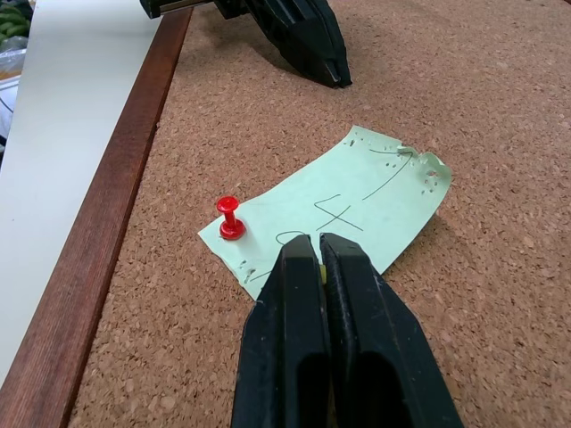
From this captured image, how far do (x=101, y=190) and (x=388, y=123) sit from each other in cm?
12.2

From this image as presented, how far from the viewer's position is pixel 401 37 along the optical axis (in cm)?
21.1

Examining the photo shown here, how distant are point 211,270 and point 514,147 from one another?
0.429 ft

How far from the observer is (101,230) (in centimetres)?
11.9

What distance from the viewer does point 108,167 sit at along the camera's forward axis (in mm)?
140

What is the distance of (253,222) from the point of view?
121mm

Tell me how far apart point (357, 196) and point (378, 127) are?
47mm

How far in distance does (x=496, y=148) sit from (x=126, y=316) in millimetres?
151

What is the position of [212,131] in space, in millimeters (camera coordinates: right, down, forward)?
(-30, -37, 156)

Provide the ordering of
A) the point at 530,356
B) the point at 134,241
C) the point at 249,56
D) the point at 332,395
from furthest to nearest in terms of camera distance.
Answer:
the point at 249,56
the point at 134,241
the point at 530,356
the point at 332,395

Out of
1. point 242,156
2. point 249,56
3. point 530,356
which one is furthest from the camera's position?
point 249,56

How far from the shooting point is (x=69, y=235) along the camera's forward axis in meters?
0.118

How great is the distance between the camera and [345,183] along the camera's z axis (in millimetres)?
130

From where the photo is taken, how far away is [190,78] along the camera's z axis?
0.186m

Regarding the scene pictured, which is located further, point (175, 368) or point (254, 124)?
point (254, 124)

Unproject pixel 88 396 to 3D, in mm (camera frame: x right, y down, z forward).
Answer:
(-48, 46, 87)

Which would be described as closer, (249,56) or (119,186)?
(119,186)

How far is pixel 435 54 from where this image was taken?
7.72 inches

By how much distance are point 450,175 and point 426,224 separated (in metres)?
0.020

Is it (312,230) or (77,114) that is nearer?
(312,230)

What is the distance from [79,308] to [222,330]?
1.67 inches

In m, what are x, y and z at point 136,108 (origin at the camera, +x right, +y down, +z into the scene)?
(-0.069, -0.050, 0.166)

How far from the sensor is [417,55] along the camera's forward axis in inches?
7.71
